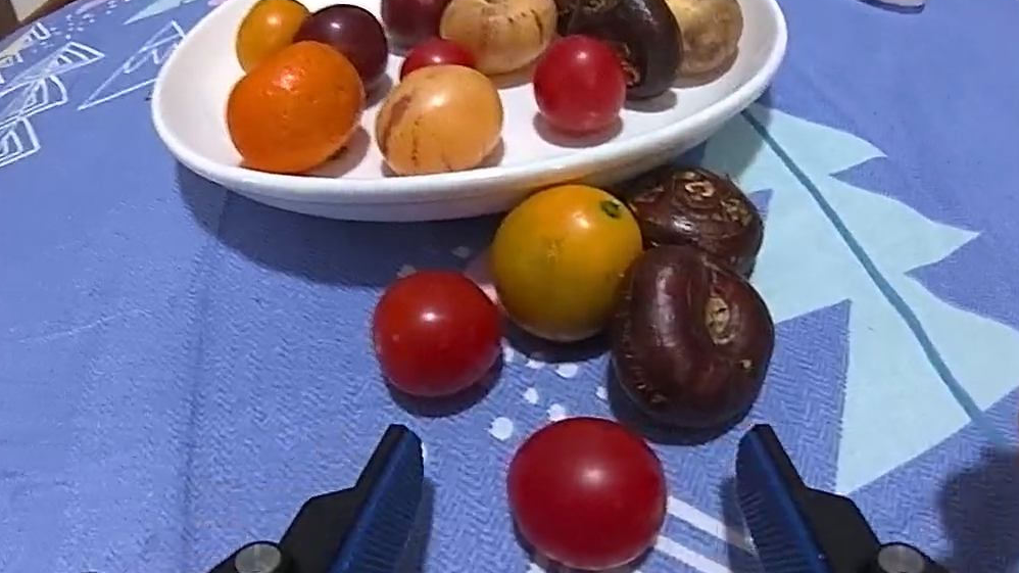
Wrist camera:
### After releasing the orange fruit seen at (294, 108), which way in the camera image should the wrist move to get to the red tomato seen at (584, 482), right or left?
right

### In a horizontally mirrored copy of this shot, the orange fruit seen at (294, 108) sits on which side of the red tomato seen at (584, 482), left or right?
right

